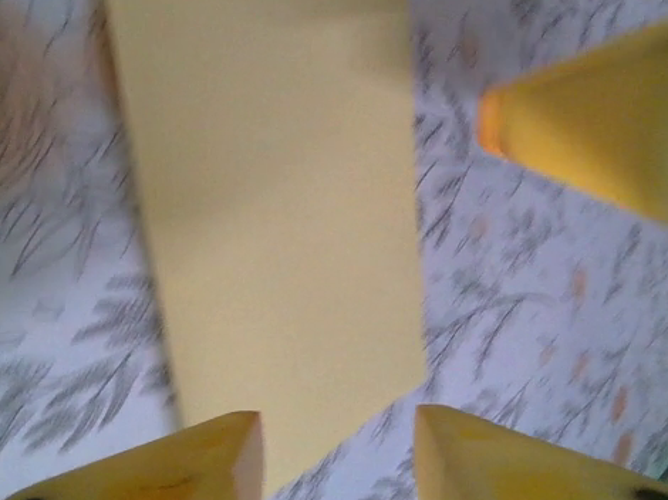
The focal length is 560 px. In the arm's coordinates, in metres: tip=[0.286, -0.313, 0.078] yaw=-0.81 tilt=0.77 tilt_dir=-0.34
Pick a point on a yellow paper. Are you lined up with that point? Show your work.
Yellow paper: at (259, 22)
Where the gripper would land if lowered vertically: (178, 346)
Error right in the image ≈ 0.026 m
Error up in the image ≈ 0.082 m
Image right, in the arm's axes = (cos(yaw), sin(yaw)) = (cos(-0.81), sin(-0.81)) = (0.689, -0.724)
Image up, in the arm's axes = (-sin(yaw), cos(yaw)) = (0.724, 0.689)
Move = error right · image right + error up · image up = 0.026 · (0.689, -0.724) + 0.082 · (0.724, 0.689) = (0.077, 0.038) m
Goal = tip + move = (0.286, -0.313) + (0.077, 0.038) = (0.363, -0.275) m
Length of the move = √(0.077² + 0.038²) = 0.086 m
Lined up (within 0.02 m)? 0.086 ≥ 0.02, so no
